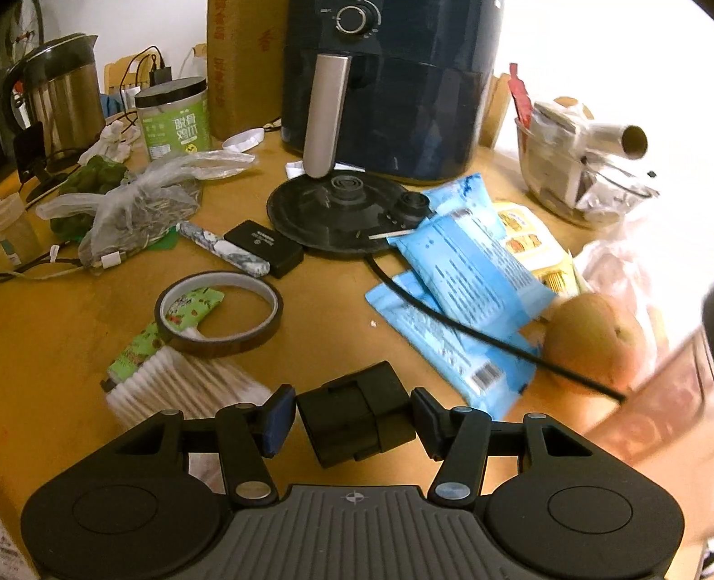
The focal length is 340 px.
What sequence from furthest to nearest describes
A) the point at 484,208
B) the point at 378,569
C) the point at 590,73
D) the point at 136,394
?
1. the point at 590,73
2. the point at 484,208
3. the point at 136,394
4. the point at 378,569

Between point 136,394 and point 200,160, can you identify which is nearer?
point 136,394

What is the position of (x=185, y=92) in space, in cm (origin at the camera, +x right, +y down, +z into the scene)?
(-20.2, -23.8, 31.7)

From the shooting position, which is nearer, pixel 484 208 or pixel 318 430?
pixel 318 430

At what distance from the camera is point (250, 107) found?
42.6 centimetres

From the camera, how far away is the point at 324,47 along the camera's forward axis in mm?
289

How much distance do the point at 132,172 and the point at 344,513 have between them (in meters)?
0.39

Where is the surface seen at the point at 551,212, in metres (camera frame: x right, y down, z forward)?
(0.264, -0.109, 0.401)

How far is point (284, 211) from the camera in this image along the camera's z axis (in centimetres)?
30.0

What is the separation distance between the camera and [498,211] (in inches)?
11.72

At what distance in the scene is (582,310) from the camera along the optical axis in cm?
18.7

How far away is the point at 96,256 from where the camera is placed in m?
0.24

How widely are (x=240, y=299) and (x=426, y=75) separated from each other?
10.96 inches

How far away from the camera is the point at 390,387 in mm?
124

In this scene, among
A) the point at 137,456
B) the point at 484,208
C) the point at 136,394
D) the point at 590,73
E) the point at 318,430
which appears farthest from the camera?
the point at 590,73

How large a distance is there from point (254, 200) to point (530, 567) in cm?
36.0

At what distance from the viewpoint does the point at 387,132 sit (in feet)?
1.12

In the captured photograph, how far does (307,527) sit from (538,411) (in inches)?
8.03

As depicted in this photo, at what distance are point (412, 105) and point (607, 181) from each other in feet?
0.77

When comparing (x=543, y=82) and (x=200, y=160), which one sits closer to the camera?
(x=200, y=160)

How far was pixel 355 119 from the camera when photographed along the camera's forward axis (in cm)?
33.7

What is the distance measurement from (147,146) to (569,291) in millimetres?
485

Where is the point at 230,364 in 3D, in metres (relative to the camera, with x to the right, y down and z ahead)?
(-0.073, 0.043, 0.184)
